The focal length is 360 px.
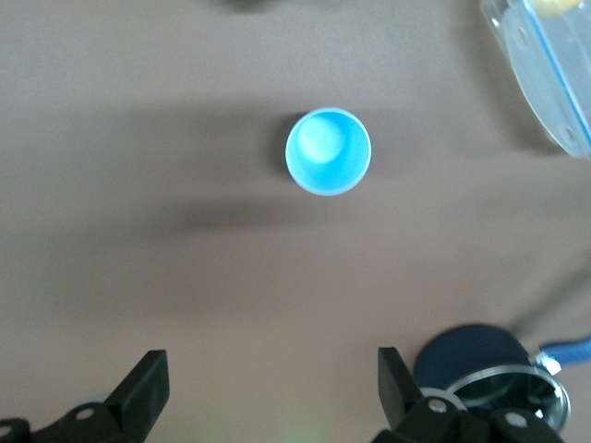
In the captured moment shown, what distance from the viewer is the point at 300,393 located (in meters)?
0.534

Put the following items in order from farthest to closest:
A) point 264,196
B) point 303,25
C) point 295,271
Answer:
1. point 295,271
2. point 264,196
3. point 303,25

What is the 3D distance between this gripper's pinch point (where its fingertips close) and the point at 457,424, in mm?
86

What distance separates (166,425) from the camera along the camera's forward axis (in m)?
0.557

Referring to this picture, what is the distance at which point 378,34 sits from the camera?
0.351m

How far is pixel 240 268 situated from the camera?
45.0 cm

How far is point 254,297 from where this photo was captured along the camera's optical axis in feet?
1.531

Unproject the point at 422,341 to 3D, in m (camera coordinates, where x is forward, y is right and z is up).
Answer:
(0.497, 0.174, -0.166)

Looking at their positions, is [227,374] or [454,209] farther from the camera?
[227,374]

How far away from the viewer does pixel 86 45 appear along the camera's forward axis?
13.90 inches

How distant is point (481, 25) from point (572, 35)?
0.257ft

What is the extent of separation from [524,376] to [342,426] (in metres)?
0.276

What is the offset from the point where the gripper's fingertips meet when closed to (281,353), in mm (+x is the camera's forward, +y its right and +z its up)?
(339, -13, -124)

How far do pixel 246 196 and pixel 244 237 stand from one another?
5.3 cm

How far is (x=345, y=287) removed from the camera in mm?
462

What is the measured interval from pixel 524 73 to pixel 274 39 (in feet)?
0.788

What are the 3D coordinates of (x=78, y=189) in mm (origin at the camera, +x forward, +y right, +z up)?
(410, -253, 39)

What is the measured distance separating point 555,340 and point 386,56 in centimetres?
45.3

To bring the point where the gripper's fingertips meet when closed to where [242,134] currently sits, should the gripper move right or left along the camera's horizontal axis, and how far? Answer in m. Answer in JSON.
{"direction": "left", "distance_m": 0.049}

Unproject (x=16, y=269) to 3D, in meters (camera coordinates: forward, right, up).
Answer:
(0.449, -0.357, -0.058)

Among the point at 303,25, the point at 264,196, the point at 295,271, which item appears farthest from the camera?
the point at 295,271

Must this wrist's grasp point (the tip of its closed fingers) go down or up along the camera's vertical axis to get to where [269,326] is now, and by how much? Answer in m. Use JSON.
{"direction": "down", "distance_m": 0.080}

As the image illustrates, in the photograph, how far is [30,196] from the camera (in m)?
0.412

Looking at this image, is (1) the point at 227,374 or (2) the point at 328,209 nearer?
(2) the point at 328,209

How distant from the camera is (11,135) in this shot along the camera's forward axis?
38.6 centimetres

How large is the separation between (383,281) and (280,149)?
0.213 metres
